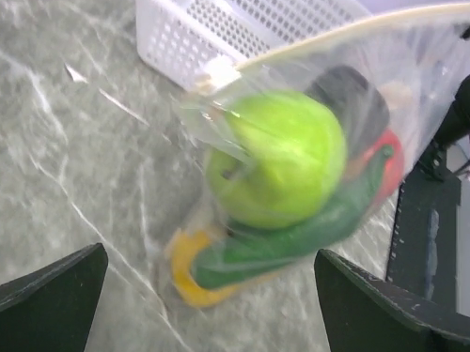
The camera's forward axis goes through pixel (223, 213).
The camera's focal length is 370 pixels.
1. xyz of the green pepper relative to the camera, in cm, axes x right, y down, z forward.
(1.6, 2.5, 22.5)
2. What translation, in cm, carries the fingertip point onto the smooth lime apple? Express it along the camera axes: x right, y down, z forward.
(4.0, -5.7, 3.8)
